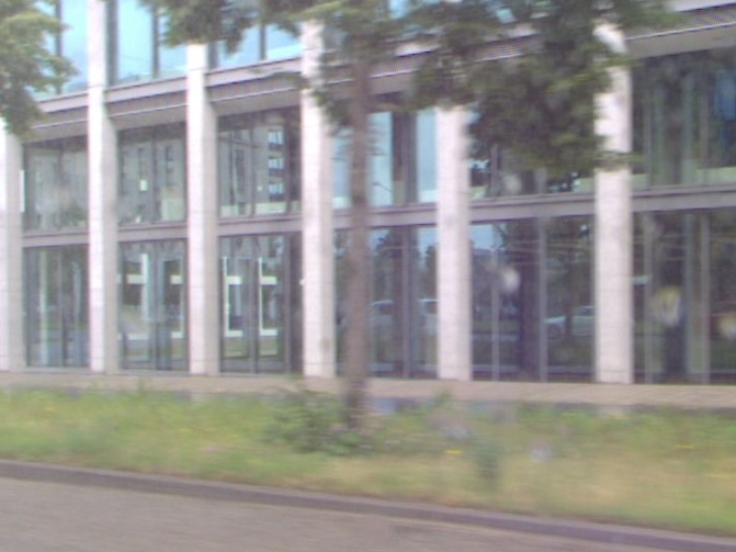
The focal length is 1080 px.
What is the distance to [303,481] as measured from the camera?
369 inches

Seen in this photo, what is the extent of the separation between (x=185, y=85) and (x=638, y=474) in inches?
822

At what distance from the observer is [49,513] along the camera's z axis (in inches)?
336

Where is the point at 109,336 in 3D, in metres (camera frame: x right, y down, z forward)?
(-6.93, 1.58, 29.78)

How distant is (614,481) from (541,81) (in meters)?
4.32

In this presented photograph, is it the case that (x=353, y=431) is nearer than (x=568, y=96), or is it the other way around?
(x=353, y=431)

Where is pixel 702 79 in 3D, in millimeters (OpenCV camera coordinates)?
(6901, -3885, 21762)

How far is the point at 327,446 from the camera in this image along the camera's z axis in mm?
10589

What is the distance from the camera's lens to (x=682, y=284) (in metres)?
23.6

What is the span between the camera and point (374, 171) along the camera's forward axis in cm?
1113

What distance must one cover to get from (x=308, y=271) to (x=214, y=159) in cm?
439

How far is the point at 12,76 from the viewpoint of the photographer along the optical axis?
58.0ft

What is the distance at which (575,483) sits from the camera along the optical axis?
862cm

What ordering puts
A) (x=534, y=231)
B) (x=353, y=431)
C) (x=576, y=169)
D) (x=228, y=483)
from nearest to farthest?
(x=228, y=483)
(x=353, y=431)
(x=576, y=169)
(x=534, y=231)

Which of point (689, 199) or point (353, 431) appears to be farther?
point (689, 199)

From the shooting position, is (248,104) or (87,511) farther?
(248,104)

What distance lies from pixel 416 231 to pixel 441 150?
210 inches

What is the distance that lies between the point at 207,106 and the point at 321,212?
4.61 m

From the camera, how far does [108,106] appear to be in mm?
29940

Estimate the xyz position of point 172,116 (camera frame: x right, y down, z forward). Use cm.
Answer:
(-521, -414, 2990)

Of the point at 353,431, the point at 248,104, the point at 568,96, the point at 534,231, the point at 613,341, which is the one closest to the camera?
the point at 353,431

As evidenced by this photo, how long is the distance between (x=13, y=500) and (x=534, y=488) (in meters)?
4.32

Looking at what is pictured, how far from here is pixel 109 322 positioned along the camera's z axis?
29728mm
